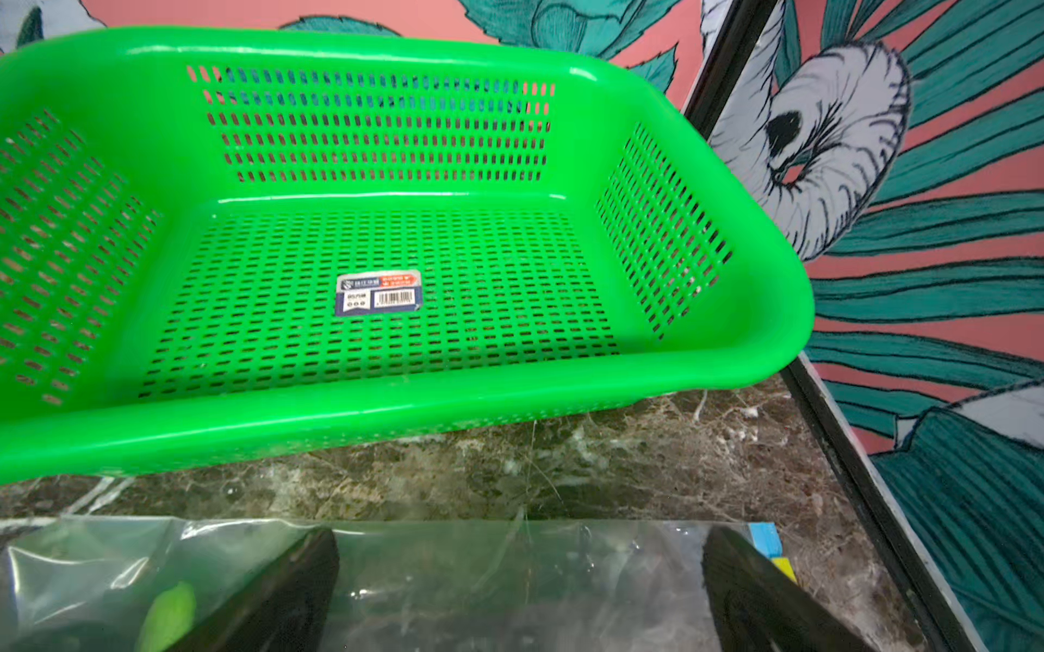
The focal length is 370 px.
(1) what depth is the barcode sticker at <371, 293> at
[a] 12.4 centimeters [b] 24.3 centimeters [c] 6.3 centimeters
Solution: [b] 24.3 centimeters
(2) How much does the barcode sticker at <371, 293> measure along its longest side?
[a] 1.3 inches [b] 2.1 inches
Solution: [b] 2.1 inches
